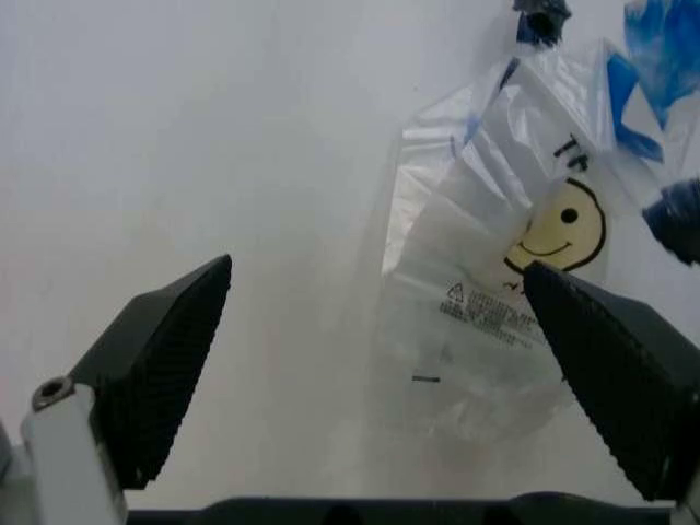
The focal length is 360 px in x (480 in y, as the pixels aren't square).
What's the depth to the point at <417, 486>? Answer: 21.4 inches
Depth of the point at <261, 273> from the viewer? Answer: 19.1 inches
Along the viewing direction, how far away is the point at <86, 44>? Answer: 16.4 inches
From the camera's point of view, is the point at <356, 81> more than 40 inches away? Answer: No
